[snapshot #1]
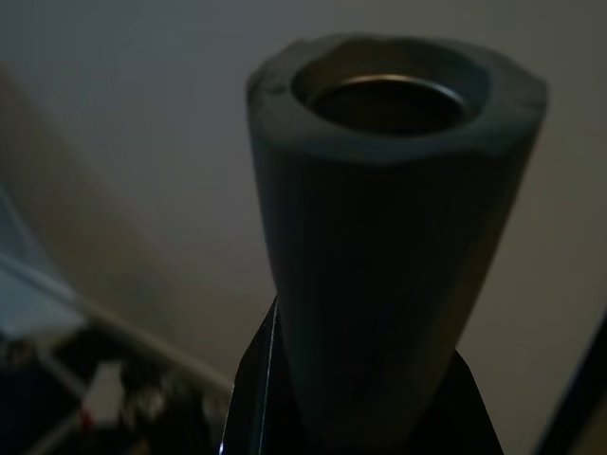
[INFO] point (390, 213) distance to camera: 2.4 inches
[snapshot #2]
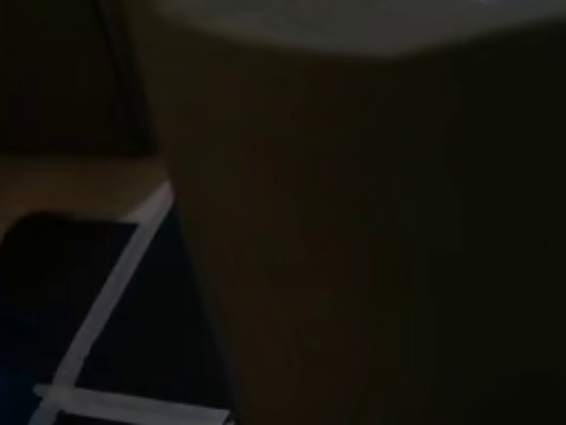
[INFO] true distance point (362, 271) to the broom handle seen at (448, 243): 0.2 inches
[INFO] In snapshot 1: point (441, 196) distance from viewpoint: 2.5 inches
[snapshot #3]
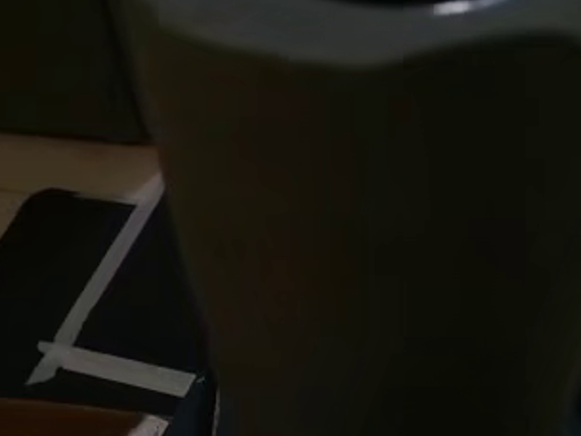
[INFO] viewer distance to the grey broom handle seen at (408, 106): 1.6 inches
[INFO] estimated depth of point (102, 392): 37.8 inches
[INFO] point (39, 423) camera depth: 32.2 inches
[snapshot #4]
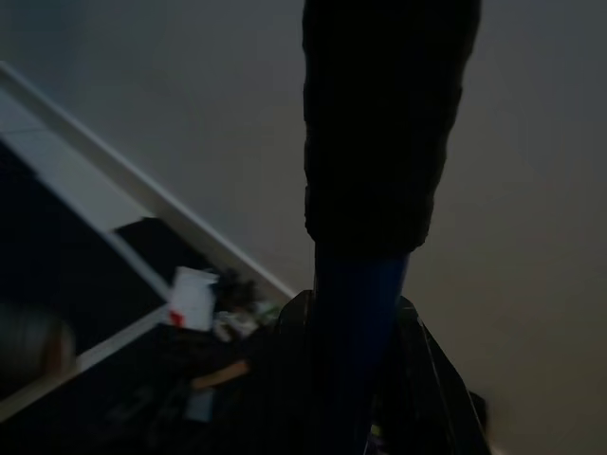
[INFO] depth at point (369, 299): 2.6 inches
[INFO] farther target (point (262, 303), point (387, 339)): point (262, 303)
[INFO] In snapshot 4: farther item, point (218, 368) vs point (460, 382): point (218, 368)
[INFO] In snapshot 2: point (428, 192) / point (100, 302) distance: 43.4 inches
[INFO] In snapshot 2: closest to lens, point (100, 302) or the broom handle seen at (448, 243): the broom handle seen at (448, 243)
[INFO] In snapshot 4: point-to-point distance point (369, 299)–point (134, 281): 37.8 inches
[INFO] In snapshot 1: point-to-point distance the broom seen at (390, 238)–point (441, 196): 0.6 inches
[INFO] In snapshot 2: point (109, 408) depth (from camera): 39.5 inches
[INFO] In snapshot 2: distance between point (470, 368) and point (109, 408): 39.3 inches
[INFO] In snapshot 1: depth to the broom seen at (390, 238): 2.2 inches
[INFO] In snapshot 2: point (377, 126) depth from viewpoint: 1.6 inches
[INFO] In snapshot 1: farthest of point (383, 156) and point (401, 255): point (383, 156)
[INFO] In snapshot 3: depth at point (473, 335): 1.9 inches
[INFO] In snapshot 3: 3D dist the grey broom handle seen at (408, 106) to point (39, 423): 33.5 inches
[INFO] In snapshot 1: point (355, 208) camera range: 2.5 inches
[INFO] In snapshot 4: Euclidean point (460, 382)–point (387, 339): 0.6 inches
